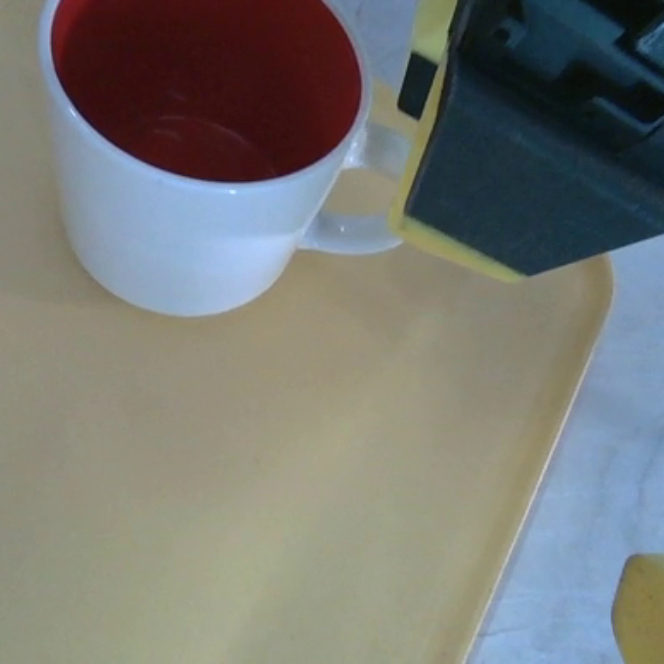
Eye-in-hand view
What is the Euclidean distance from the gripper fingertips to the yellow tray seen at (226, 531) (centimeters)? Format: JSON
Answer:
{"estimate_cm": 11.5}
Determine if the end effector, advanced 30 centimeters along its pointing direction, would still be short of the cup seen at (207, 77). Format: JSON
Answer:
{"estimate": false}
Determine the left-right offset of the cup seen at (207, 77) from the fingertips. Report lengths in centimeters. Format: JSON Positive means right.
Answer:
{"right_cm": -2.2}
